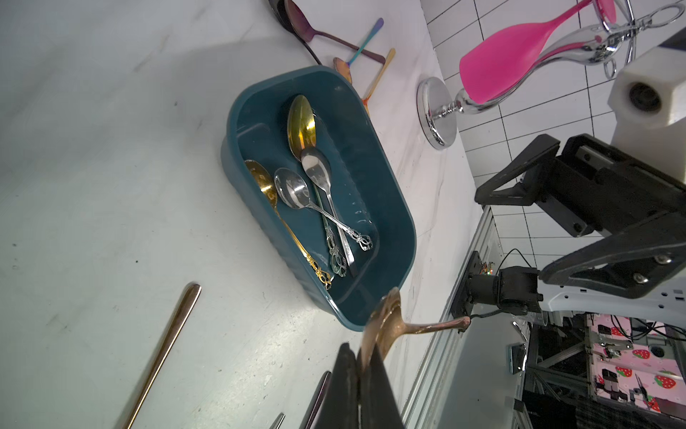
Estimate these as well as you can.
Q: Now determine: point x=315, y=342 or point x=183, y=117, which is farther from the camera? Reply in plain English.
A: My answer is point x=315, y=342.
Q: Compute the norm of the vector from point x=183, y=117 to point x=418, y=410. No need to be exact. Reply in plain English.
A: I get 51 centimetres.
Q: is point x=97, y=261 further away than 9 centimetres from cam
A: Yes.
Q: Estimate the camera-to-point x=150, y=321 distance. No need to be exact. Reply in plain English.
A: Roughly 18 centimetres.
